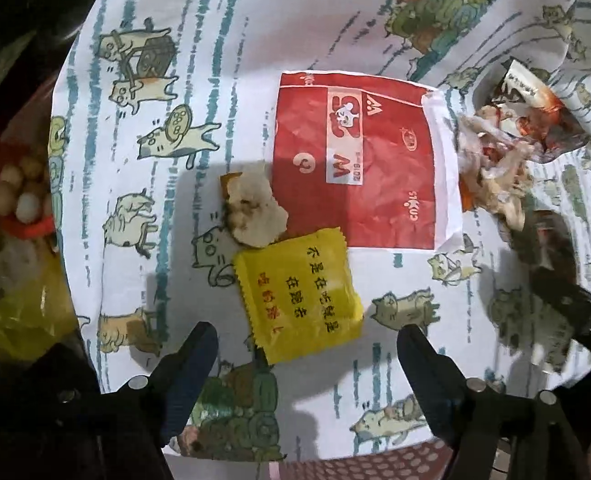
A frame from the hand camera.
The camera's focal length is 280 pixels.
The real-world distance between the yellow sachet at pixel (x=299, y=296) and the red paper bag at pixel (x=354, y=169) is approximately 8 centimeters.
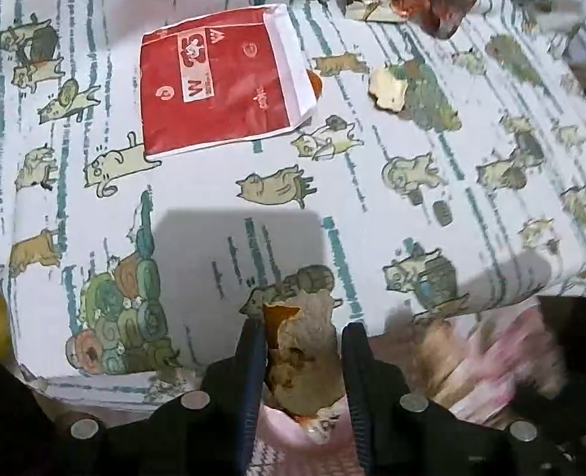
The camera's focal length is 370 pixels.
The real-world distance between the red packet at pixel (x=218, y=83) and the greasy brown scrap at pixel (x=301, y=347) is approximately 19 centimeters.
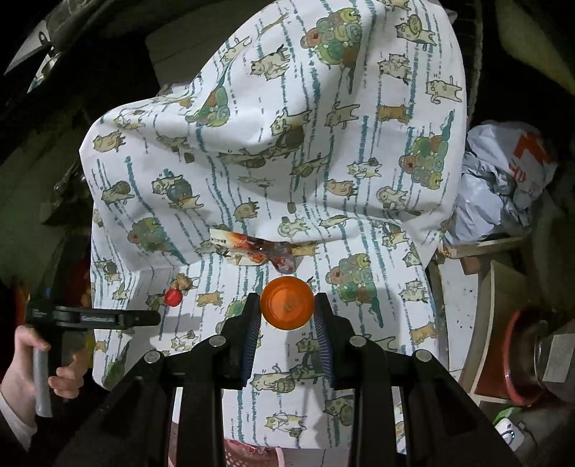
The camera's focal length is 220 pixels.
The real-world distance between the wrapper at pixel (x=252, y=248) and the cloth at pixel (x=322, y=144) is approximately 16 centimeters.
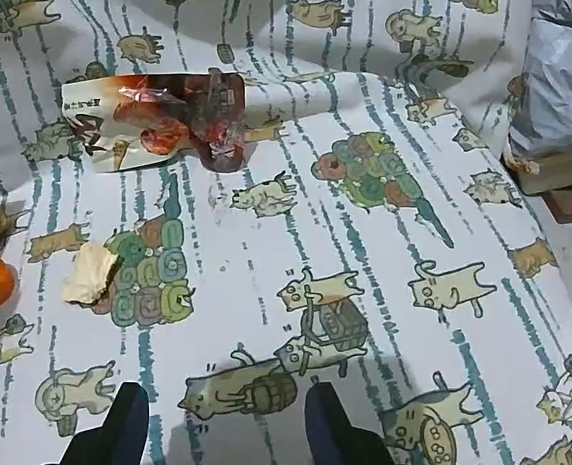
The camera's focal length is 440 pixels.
The real-world distance between the crumpled snack wrapper at pixel (x=157, y=123) and the small torn paper scrap at pixel (x=90, y=275) is approximately 11 centimeters.
